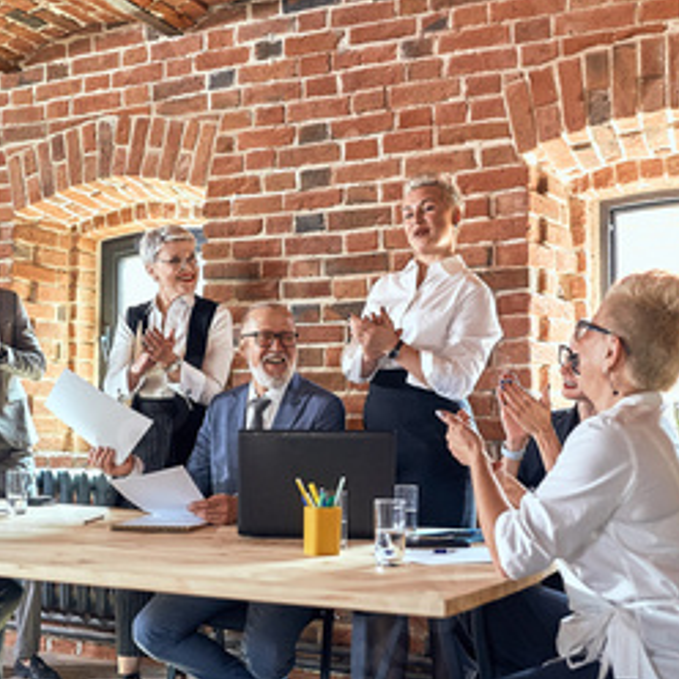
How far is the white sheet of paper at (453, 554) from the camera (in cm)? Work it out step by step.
Edge pixels: (404, 557), (489, 553)
Actual size: about 18.5 cm
Size in the image = sqrt((489 - 404)^2 + (557 - 553)^2) = 85 px
Focal length: about 1060 px
Distance from the camera = focal length * actual size / size in the image = 1060 * 18.5 / 85 = 230.7 cm
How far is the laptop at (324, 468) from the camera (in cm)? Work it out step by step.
Edge pixels: (237, 484), (394, 484)
Actual size: about 36.8 cm
Size in the image = 394 - 237 = 157 px
Distance from the camera = focal length * actual size / size in the image = 1060 * 36.8 / 157 = 248.5 cm
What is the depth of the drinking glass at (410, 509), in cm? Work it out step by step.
Edge pixels: (409, 484), (409, 529)
Actual size: about 10.6 cm
Size in the image = 529 - 484 = 45 px
Distance from the camera = focal length * actual size / size in the image = 1060 * 10.6 / 45 = 249.7 cm
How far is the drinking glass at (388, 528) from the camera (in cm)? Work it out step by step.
Edge pixels: (390, 497), (390, 566)
Actual size: about 14.2 cm
Size in the image = 566 - 497 = 69 px
Distance from the camera = focal length * actual size / size in the image = 1060 * 14.2 / 69 = 218.1 cm
